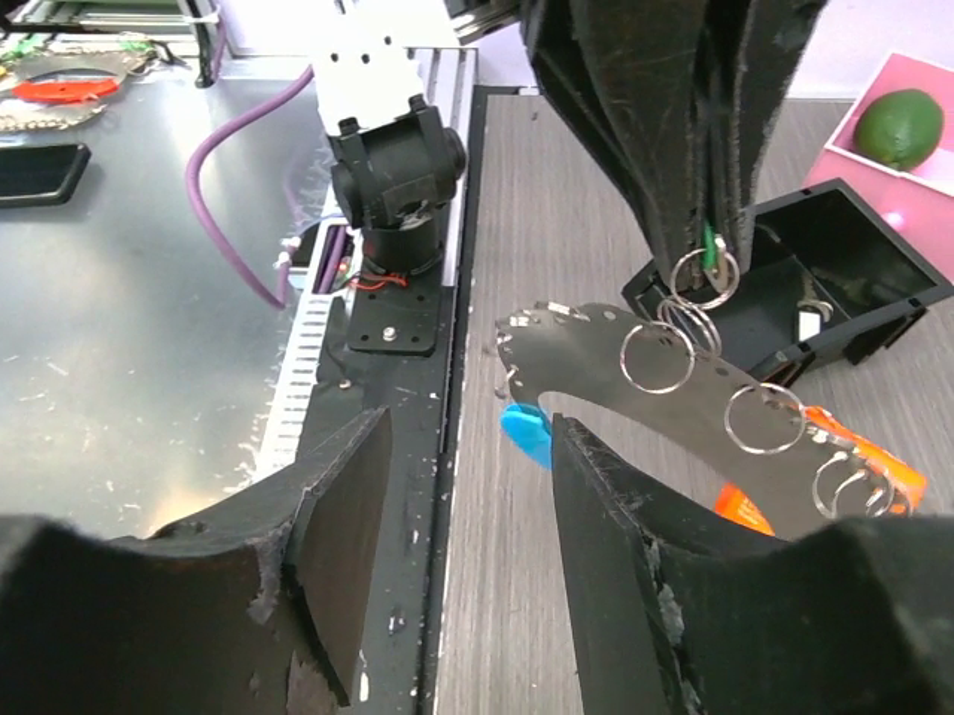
Am I to the right of the black bin at (823, 246), meaning I should slide left? Yes or no?
no
How far in front of the tool tip does the black bin at (823, 246) sit along the approach axis, ignoring sideways offset in centimeters? A rough figure will do.
28
